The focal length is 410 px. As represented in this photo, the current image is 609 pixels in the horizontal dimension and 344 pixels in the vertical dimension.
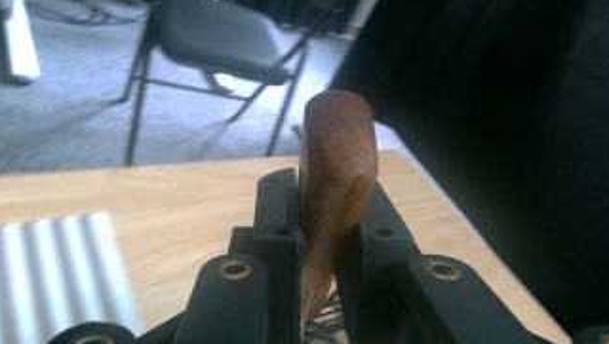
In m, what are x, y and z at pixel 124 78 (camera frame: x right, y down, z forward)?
(-0.680, -0.351, 1.529)

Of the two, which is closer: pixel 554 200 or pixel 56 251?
pixel 56 251

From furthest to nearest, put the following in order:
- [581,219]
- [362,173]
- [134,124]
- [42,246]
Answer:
[581,219] → [134,124] → [42,246] → [362,173]

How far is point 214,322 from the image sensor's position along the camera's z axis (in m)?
0.06

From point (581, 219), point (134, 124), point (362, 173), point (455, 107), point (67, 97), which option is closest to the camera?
point (362, 173)

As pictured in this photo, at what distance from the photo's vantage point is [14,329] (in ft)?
0.90

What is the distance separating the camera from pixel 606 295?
1.15 meters

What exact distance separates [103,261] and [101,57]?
1.46 metres

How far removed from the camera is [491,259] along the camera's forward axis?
0.60 metres

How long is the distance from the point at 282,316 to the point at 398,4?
1.55m

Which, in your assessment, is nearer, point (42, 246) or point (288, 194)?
point (288, 194)

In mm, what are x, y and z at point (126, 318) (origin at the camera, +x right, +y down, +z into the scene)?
(-143, 117, 315)

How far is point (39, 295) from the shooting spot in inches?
11.73

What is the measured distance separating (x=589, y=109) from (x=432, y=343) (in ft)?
4.56

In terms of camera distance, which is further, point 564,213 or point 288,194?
point 564,213

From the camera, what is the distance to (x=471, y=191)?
1.47 meters

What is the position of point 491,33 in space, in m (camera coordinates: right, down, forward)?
(0.617, -0.459, 1.434)

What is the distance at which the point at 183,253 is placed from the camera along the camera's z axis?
38.4cm

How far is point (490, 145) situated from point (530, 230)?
0.992ft

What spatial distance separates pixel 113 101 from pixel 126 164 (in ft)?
1.08

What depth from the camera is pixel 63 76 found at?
1.40 m

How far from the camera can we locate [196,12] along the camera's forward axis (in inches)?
45.40

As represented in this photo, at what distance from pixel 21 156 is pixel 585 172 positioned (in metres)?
1.57
